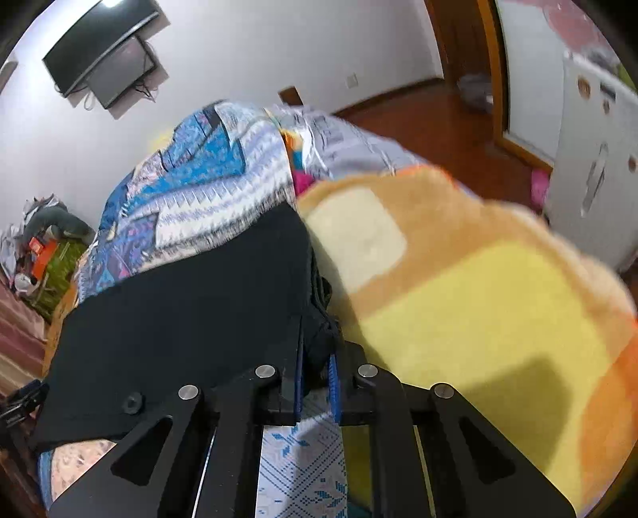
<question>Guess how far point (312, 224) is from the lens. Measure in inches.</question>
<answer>9 inches from the camera.</answer>
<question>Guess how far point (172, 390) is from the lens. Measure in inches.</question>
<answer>Maybe 5 inches.</answer>
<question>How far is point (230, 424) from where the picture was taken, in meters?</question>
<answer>Somewhere near 0.06 meters.</answer>
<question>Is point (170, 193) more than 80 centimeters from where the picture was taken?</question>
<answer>no</answer>
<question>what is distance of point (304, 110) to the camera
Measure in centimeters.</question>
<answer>Looks like 46 centimeters.</answer>
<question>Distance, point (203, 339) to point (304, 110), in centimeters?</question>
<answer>It comes to 49 centimeters.</answer>
